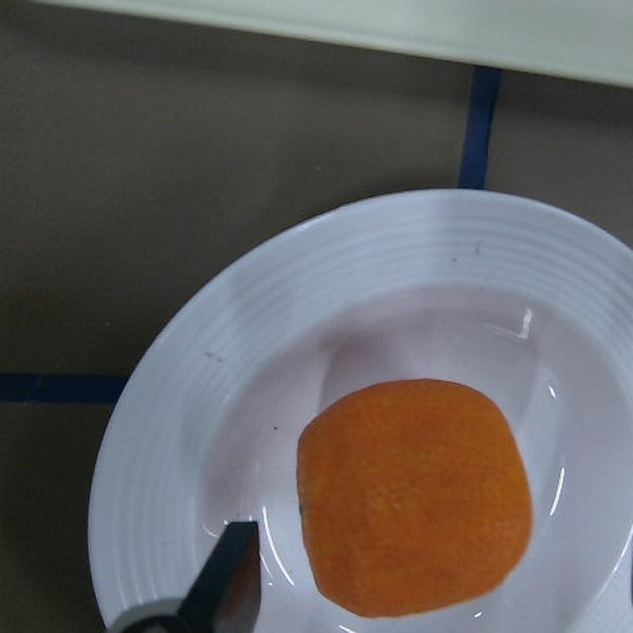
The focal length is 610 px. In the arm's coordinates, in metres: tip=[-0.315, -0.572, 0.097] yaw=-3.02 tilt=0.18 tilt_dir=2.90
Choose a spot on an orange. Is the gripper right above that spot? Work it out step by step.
Orange: pixel (412, 484)
Spot straight below the gripper: (417, 487)
Error right in the image ≈ -0.001 m
Error up in the image ≈ 0.000 m
Image right, in the arm's axes = (cos(yaw), sin(yaw)) = (cos(-3.02), sin(-3.02)) = (-0.993, -0.121)
Image up, in the arm's axes = (-sin(yaw), cos(yaw)) = (0.121, -0.993)
Move = error right × image right + error up × image up = -0.001 × (-0.993, -0.121) + 0.000 × (0.121, -0.993) = (0.001, 0.000) m
Goal = tip + move = (-0.315, -0.572) + (0.001, 0.000) = (-0.314, -0.572) m
Length of the move = √(0.001² + 0.000²) = 0.001 m
Lined up (within 0.02 m)? 0.001 < 0.02, so yes
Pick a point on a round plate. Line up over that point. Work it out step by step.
Round plate: pixel (493, 293)
Spot straight below the gripper: (417, 487)
Error right in the image ≈ 0.036 m
Error up in the image ≈ 0.055 m
Image right, in the arm's axes = (cos(yaw), sin(yaw)) = (cos(-3.02), sin(-3.02)) = (-0.993, -0.121)
Image up, in the arm's axes = (-sin(yaw), cos(yaw)) = (0.121, -0.993)
Move = error right × image right + error up × image up = 0.036 × (-0.993, -0.121) + 0.055 × (0.121, -0.993) = (-0.029, -0.059) m
Goal = tip + move = (-0.315, -0.572) + (-0.029, -0.059) = (-0.344, -0.631) m
Length of the move = √((-0.029)² + (-0.059)²) = 0.066 m
Already lined up (within 0.02 m)? 0.066 ≥ 0.02, so no
